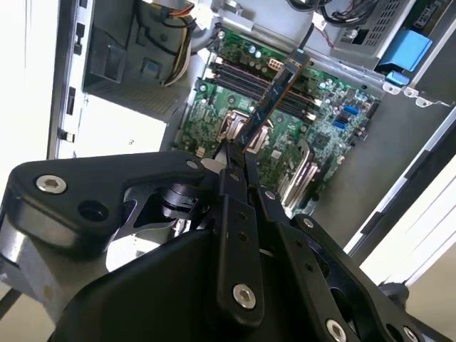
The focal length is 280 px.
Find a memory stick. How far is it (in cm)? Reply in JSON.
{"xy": [273, 97], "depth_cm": 16.1}
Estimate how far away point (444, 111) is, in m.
0.265
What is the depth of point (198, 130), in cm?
42.3
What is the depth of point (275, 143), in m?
0.428
